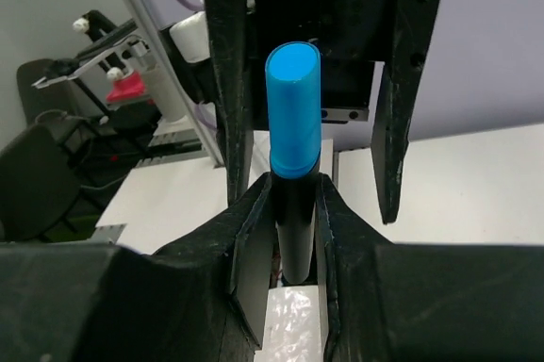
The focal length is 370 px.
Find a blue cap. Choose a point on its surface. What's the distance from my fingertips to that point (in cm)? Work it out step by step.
Where the fingertips would meet: at (295, 180), depth ≈ 14.9 cm
Blue cap: at (294, 64), depth ≈ 10.2 cm
Ahead = object depth - fingertip depth = 10.2 - 14.9 = -4.7 cm
Right of the fingertips ≈ 0.2 cm
Down from the fingertips ≈ -3.8 cm
Distance = √(ahead² + right² + down²) = √((-4.7)² + 0.2² + (-3.8)²) = 6.0 cm
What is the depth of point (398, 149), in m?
0.184
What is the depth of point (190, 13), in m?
0.749
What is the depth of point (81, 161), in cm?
272.4
